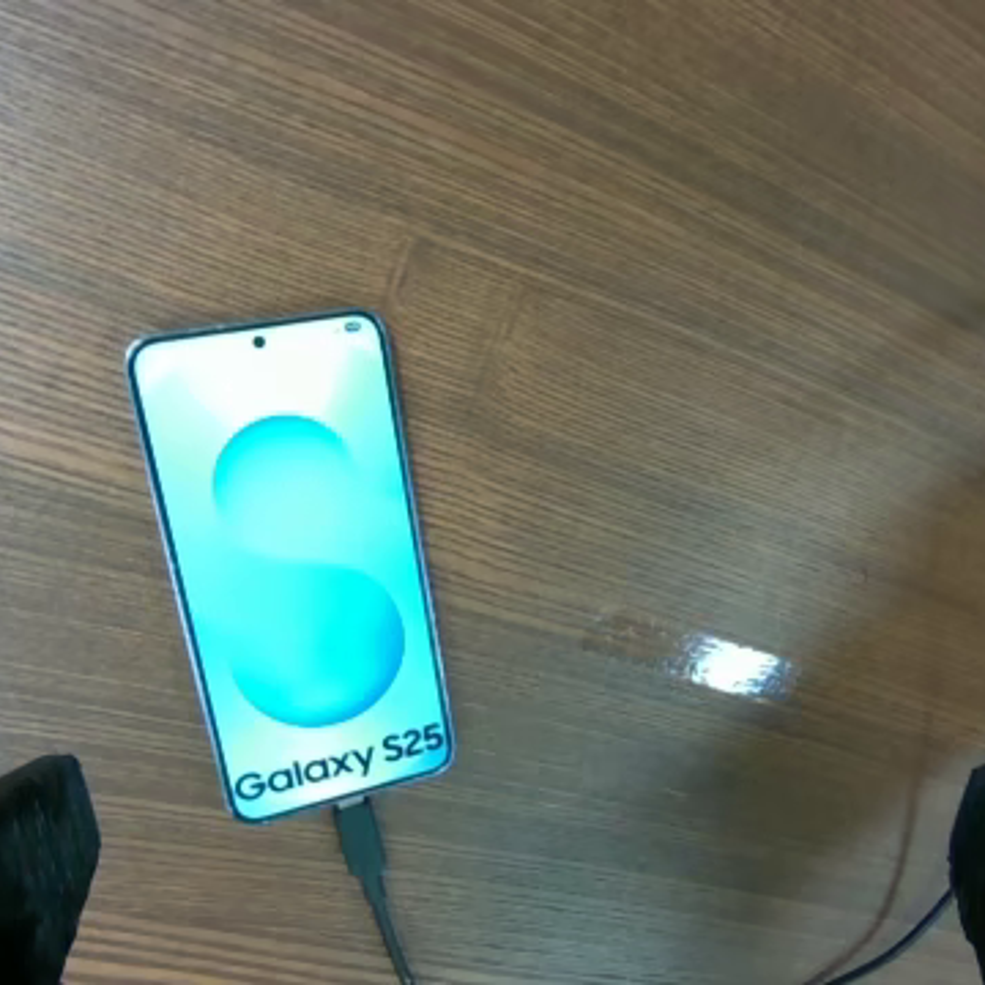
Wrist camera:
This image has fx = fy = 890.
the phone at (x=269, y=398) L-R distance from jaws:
Left: 7 centimeters.
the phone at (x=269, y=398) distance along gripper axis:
16 centimeters.
